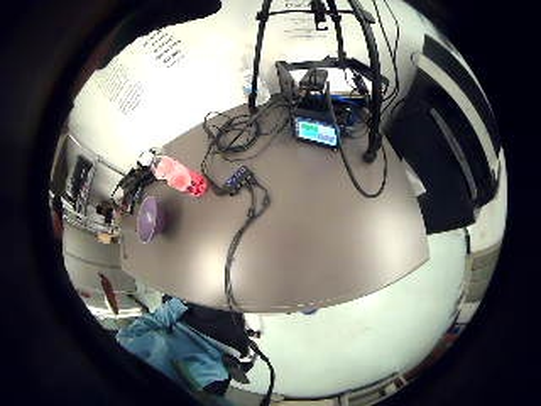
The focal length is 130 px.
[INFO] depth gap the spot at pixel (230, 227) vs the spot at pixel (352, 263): 9.4 cm
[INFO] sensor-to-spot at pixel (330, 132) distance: 26.9 cm
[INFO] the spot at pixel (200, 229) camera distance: 35.2 cm
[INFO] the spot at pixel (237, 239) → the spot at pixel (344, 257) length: 25.9 cm
